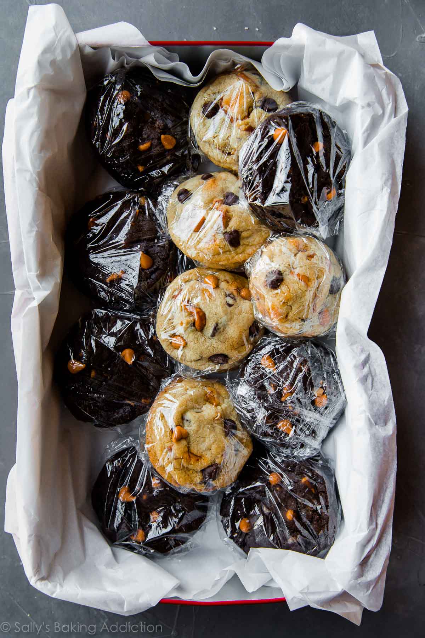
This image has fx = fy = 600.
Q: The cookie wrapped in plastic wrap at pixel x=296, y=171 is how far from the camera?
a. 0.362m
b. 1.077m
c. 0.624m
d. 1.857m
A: a
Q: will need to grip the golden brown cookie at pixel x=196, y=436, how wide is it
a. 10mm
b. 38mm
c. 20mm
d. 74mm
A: d
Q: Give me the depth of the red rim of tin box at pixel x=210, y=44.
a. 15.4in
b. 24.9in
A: a
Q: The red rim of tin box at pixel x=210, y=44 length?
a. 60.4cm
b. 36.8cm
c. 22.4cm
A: b
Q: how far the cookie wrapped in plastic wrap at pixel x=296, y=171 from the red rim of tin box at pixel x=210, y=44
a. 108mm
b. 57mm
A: a
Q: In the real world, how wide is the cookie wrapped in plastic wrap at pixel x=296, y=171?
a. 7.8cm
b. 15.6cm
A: a
